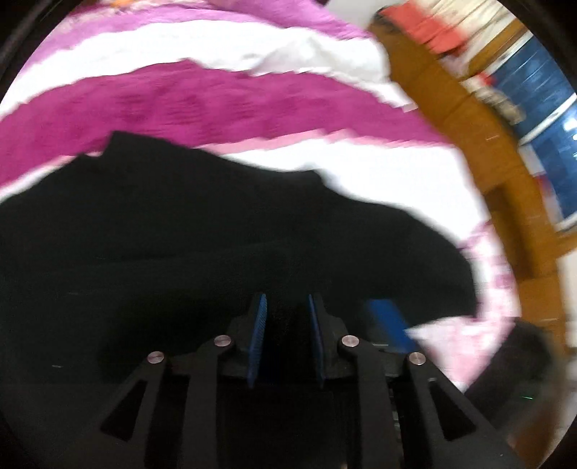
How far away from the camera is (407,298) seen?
17.7 cm

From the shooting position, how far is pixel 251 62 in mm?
251

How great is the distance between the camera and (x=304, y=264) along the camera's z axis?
14.4 cm

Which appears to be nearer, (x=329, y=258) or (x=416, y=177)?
(x=329, y=258)

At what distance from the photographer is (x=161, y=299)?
0.320ft

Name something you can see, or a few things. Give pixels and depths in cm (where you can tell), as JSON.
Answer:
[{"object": "black garment", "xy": [202, 231], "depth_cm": 12.5}, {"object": "wooden cabinet", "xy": [465, 119]}]

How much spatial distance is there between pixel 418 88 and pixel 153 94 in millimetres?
1648

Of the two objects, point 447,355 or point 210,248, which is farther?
point 447,355

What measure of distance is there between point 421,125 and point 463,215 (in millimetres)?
210

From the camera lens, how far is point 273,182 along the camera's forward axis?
155mm

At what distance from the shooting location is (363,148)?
8.86 inches

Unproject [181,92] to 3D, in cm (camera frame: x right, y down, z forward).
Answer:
(-10.4, -14.7, 16.2)

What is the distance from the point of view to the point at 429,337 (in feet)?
0.596

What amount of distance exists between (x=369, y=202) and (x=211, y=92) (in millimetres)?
188

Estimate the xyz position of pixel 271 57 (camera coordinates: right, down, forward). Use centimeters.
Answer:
(-2.6, -29.8, 26.4)

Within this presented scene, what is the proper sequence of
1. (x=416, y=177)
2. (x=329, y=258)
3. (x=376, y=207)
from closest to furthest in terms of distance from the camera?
(x=329, y=258) → (x=376, y=207) → (x=416, y=177)

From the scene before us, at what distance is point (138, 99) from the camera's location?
14.1cm

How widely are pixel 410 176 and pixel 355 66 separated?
355 mm
